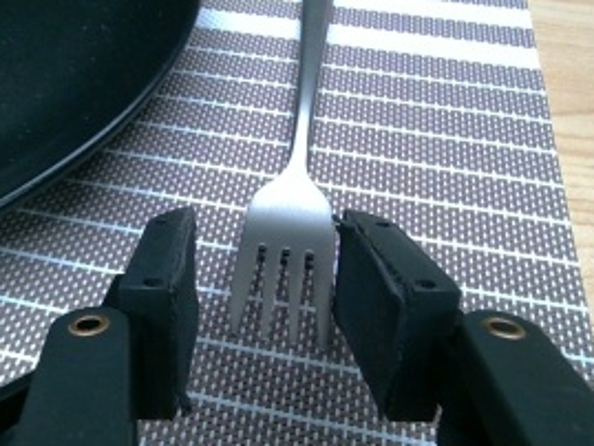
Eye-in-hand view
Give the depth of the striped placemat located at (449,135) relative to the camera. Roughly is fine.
0.15 m

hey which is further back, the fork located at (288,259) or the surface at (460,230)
the surface at (460,230)

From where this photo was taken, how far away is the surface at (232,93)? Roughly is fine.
0.15 m

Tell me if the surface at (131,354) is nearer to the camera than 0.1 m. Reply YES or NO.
YES

